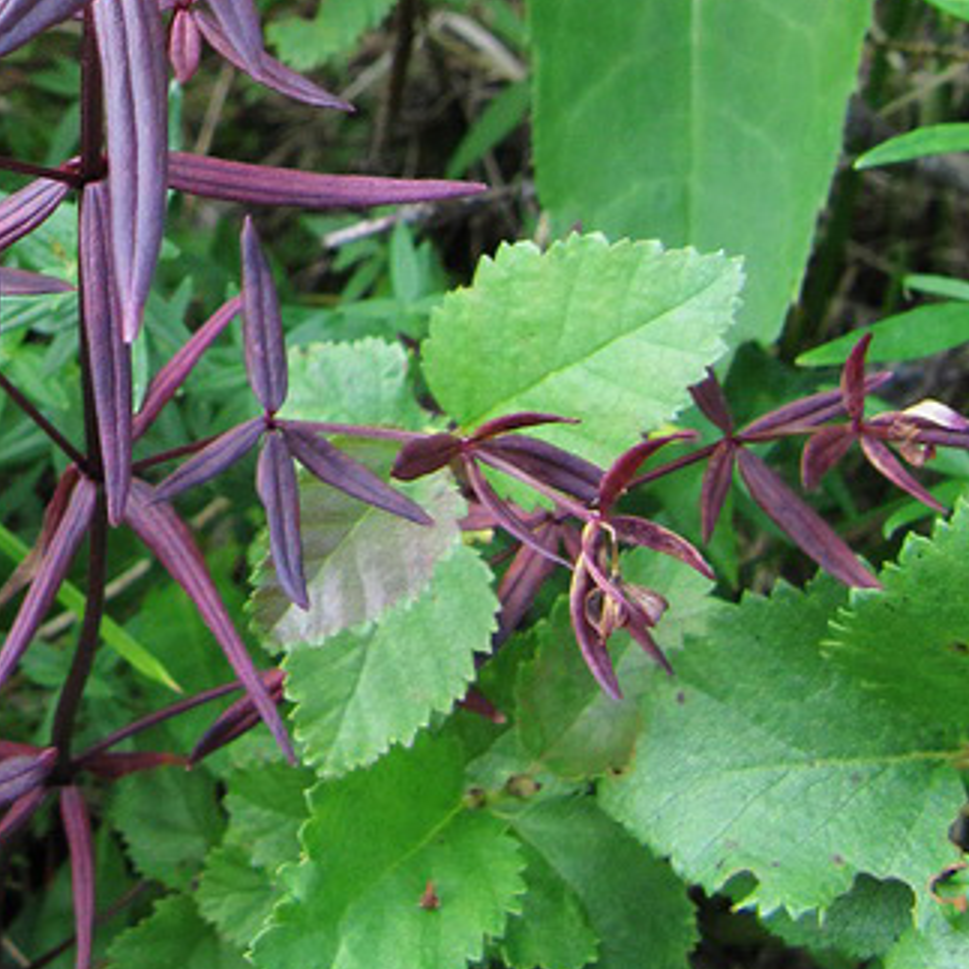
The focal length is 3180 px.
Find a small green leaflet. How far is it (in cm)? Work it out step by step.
Position in the image: (583, 334)
Edges: (424, 361), (733, 310)
Apparent size = √((733 - 424)² + (361 - 310)²) = 313 px
Actual size ≈ 3.1 cm
Depth = focal length · actual size / apparent size = 3180 · 3.1 / 313 = 31.5 cm
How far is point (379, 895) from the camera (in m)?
0.308
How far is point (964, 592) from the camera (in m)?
0.299
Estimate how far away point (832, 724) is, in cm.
30.9
